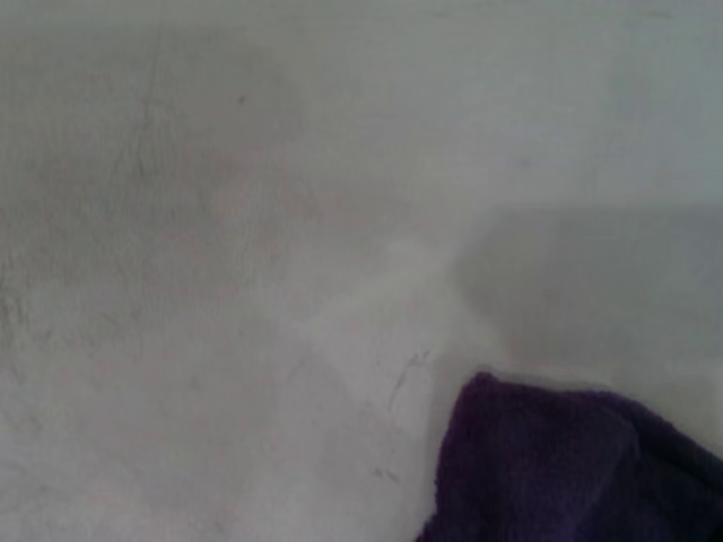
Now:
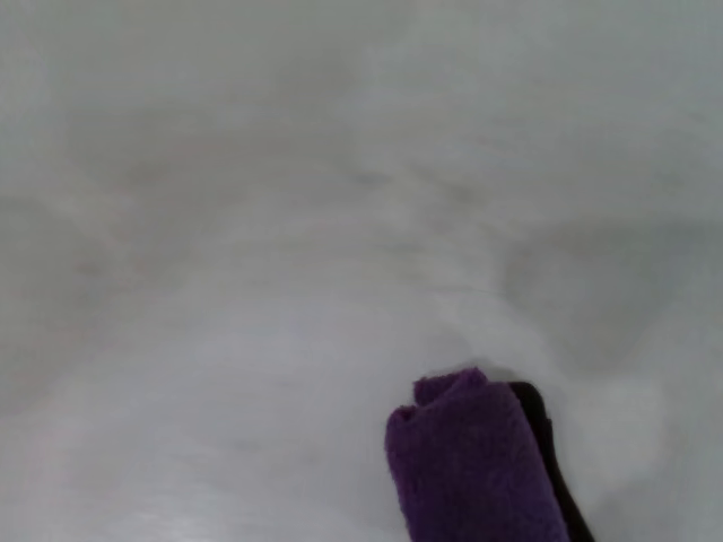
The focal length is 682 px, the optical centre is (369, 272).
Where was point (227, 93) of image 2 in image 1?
out of view
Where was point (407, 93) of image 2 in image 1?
out of view
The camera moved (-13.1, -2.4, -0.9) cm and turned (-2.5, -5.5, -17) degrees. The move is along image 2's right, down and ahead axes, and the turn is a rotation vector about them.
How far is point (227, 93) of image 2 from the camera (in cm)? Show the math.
Same point in image 1: out of view, so can't triangulate
Depth ≈ 21.5 cm
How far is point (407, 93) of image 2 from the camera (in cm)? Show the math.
Same point in image 1: out of view, so can't triangulate
Depth ≈ 22.1 cm
